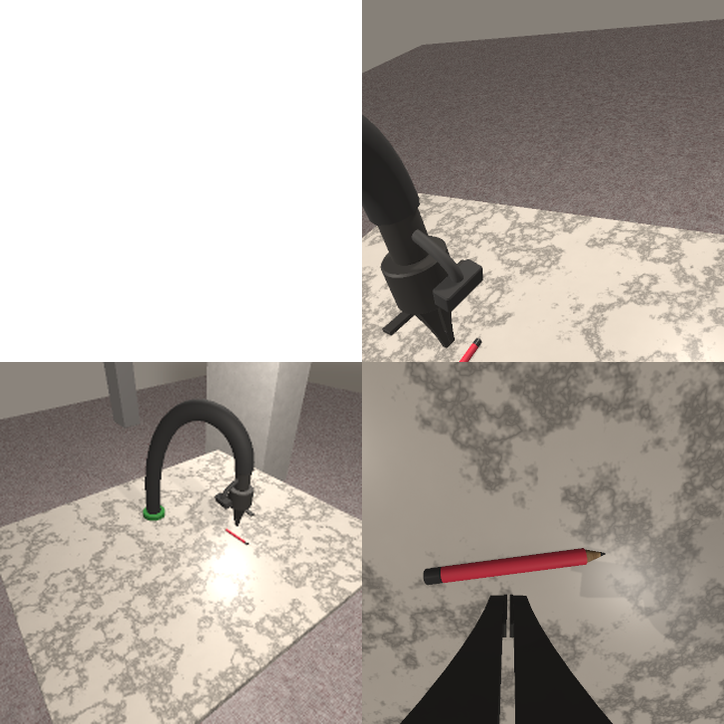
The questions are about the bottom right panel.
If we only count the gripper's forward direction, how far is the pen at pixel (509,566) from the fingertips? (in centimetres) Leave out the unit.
4.9

